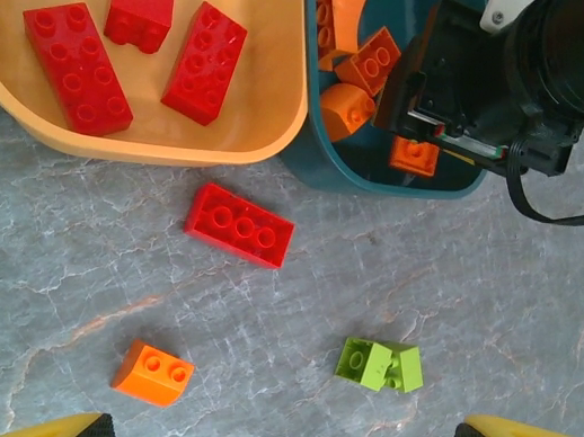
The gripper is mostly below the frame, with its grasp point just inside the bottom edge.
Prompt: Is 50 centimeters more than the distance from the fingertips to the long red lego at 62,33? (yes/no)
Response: Yes.

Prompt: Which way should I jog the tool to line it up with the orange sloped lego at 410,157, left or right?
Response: Right.

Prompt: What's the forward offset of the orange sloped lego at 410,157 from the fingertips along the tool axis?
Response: About 256 millimeters.

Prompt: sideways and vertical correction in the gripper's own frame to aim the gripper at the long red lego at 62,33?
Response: 115 millimeters to the left, 84 millimeters up.

